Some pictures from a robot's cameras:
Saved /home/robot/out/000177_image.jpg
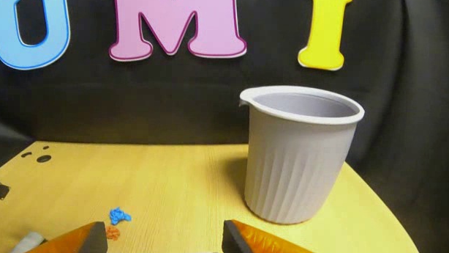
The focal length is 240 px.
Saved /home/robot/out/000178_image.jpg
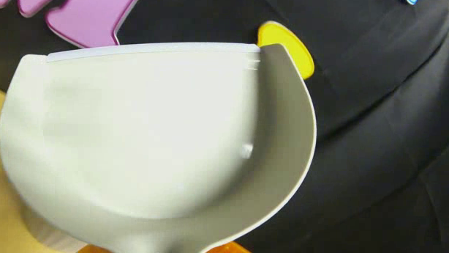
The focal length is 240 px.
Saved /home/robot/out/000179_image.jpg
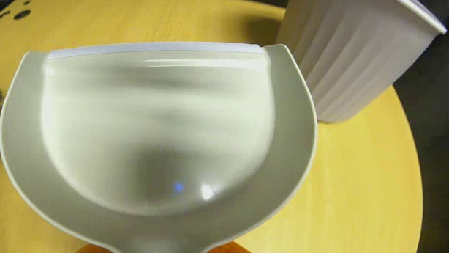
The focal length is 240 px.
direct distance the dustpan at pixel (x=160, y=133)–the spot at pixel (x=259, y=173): 73mm
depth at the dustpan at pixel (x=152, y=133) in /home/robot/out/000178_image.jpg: 153mm
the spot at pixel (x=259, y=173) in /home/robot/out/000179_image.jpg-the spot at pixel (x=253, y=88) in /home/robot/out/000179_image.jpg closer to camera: the spot at pixel (x=259, y=173) in /home/robot/out/000179_image.jpg
